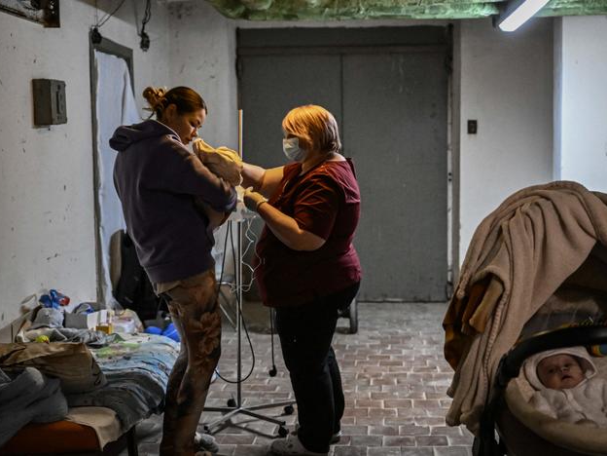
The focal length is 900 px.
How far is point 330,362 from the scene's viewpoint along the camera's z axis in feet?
13.2

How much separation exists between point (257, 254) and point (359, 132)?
4048 millimetres

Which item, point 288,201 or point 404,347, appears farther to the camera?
point 404,347

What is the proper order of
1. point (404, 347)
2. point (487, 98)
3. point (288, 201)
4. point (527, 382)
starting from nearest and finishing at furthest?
1. point (527, 382)
2. point (288, 201)
3. point (404, 347)
4. point (487, 98)

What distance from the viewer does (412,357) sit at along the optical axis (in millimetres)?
5900

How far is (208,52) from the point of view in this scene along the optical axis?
7.39m

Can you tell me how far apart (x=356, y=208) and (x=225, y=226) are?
405cm

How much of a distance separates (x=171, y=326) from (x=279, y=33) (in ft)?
10.4

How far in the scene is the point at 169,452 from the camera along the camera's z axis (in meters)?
3.64

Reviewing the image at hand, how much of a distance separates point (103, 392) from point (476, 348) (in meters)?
1.55

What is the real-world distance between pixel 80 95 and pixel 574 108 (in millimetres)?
3700

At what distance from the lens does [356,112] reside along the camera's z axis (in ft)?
25.1

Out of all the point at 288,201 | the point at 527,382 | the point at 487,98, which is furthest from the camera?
the point at 487,98

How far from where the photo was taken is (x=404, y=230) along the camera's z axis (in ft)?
25.3

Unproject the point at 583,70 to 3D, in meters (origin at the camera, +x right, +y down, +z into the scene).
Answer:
(2.11, -1.19, 6.77)

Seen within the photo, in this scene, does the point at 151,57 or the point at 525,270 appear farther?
the point at 151,57

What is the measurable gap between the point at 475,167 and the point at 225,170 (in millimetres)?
4304

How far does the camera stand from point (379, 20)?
754 centimetres

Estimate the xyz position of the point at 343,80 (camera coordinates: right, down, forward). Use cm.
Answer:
(34, -125, 763)

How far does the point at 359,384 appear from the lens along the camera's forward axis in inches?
207

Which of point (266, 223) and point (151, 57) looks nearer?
point (266, 223)

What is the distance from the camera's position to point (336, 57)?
7.63 meters

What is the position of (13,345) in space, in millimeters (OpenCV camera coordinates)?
(-1170, 472, 3635)
